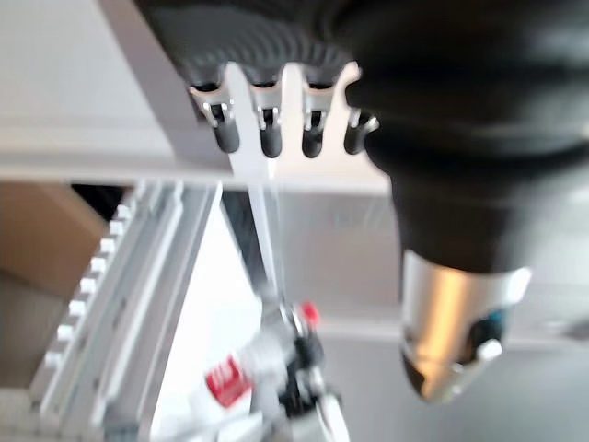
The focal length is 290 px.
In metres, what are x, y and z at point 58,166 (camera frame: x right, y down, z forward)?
(-0.325, -0.096, 0.386)

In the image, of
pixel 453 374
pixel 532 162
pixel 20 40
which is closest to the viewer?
pixel 532 162

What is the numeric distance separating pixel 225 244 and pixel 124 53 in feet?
1.400

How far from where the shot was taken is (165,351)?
36.0cm

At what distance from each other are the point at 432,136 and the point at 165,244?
1.501ft

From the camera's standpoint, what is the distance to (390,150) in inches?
2.49

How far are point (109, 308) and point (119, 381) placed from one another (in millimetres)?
98

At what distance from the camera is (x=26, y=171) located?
386 mm

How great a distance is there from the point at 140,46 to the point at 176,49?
0.275 metres

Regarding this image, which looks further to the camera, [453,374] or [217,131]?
[217,131]

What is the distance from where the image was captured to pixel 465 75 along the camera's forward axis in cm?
4.6

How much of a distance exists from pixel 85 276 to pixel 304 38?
484 mm

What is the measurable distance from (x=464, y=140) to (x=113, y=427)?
0.426m

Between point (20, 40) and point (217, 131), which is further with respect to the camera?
point (20, 40)

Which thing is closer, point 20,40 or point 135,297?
point 20,40

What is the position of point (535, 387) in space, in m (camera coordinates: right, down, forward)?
(0.721, 0.461, 0.885)

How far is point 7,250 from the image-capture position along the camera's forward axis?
2.599 ft

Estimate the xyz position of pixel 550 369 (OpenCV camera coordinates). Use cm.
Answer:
(78.8, 41.7, 90.6)

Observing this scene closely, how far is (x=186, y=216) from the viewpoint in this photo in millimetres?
485

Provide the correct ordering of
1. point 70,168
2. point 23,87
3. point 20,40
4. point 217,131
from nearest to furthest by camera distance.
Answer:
point 217,131
point 20,40
point 23,87
point 70,168

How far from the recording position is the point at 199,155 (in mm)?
394

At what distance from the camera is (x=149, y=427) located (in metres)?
0.317

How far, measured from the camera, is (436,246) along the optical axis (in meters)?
0.067
